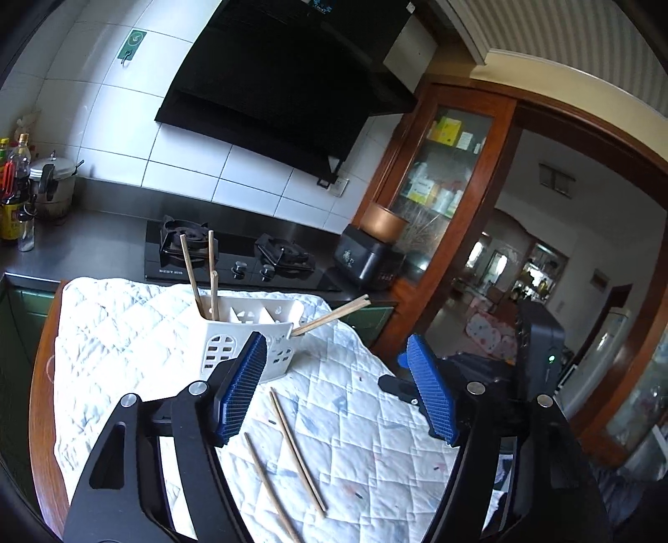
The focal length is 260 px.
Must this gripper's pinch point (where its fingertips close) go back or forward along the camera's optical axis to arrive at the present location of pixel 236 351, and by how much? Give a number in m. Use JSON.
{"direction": "forward", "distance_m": 0.213}

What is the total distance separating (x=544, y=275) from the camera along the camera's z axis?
365.0cm

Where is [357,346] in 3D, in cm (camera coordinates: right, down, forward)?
(5.6, 20.6, 67.9)

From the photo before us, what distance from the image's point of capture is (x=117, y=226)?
64.7 centimetres

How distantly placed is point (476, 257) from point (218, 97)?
5325mm

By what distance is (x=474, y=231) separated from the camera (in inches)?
45.76

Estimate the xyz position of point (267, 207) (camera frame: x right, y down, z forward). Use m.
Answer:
(-0.334, -0.299, 1.181)

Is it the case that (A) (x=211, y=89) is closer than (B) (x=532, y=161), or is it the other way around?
(A) (x=211, y=89)

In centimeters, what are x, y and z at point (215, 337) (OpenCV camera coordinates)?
(-16.3, 9.1, 31.0)

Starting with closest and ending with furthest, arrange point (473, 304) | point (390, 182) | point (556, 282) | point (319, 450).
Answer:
point (319, 450), point (390, 182), point (556, 282), point (473, 304)

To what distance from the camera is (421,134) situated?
129.2 cm

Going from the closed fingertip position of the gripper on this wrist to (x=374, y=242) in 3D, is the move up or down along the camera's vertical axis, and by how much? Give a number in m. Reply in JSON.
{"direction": "up", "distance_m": 0.157}

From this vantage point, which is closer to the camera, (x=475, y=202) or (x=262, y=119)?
(x=262, y=119)

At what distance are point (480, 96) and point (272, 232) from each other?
138.0cm

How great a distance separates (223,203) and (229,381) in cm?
111.2

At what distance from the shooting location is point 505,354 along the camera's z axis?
10.600 feet

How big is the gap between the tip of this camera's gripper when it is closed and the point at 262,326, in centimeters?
24.5

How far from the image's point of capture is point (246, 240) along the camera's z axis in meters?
1.103

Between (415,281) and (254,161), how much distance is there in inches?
38.84

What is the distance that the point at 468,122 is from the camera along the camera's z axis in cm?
112.1

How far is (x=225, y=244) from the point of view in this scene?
0.956 meters

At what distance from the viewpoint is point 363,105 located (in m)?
1.032

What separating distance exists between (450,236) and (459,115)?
0.732 metres

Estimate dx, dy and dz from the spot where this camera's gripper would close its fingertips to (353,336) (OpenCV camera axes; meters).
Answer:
(0.046, 0.151, 0.574)

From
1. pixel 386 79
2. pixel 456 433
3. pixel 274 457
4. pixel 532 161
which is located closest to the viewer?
pixel 456 433

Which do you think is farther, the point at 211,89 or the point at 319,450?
the point at 211,89

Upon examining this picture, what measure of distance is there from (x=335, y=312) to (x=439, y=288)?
958 millimetres
